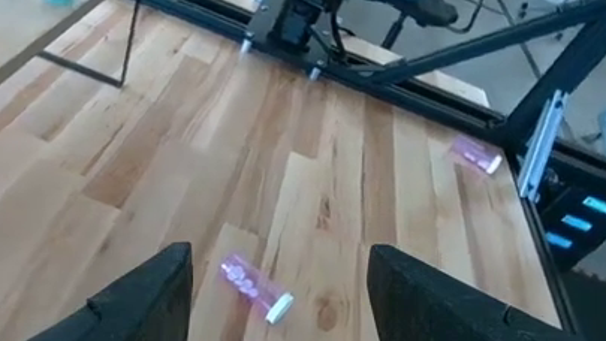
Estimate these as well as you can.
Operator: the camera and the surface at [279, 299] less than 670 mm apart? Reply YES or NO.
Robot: YES
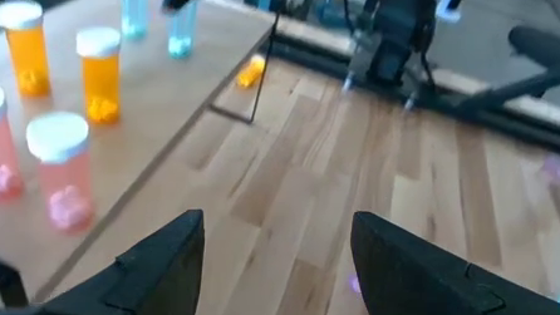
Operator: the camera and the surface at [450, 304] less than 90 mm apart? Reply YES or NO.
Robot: YES
